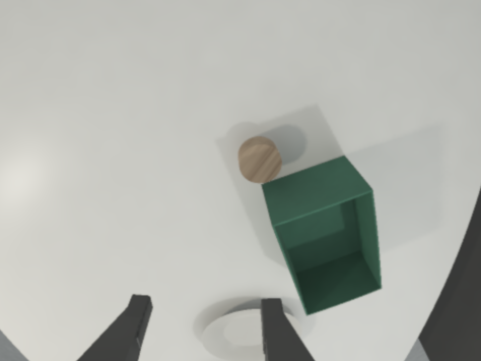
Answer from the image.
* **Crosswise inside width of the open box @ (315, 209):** 9 centimetres
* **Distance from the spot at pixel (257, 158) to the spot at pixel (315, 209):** 7 centimetres
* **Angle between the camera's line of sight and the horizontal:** 61 deg
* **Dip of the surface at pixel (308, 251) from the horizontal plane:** 0 deg
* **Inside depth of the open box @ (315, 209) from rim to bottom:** 7 centimetres
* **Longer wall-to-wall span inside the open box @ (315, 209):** 14 centimetres
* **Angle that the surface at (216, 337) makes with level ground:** 25 deg
